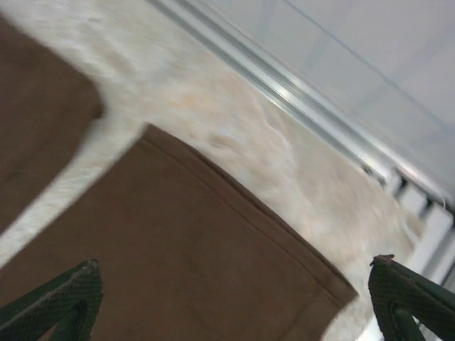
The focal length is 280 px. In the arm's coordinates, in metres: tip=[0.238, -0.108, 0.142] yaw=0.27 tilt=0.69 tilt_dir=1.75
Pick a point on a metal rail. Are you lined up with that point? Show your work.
Metal rail: at (306, 92)
Going straight down, the gripper lands at: (223, 253)
Offset right in the picture ≈ 0.089 m
Offset up in the picture ≈ 0.160 m
Picture right, in the arm's axes = (cos(yaw), sin(yaw)) = (cos(0.27), sin(0.27)) = (0.964, 0.267)
Picture up, in the arm's axes = (-sin(yaw), cos(yaw)) = (-0.267, 0.964)
Move = offset right * picture right + offset up * picture up = 0.089 * (0.964, 0.267) + 0.160 * (-0.267, 0.964) = (0.043, 0.178) m
New position = tip + move = (0.238, -0.108) + (0.043, 0.178) = (0.281, 0.070) m
Distance to move = sqrt(0.043^2 + 0.178^2) = 0.183 m
Lined up (within 0.02 m)? 0.183 >= 0.02, so no
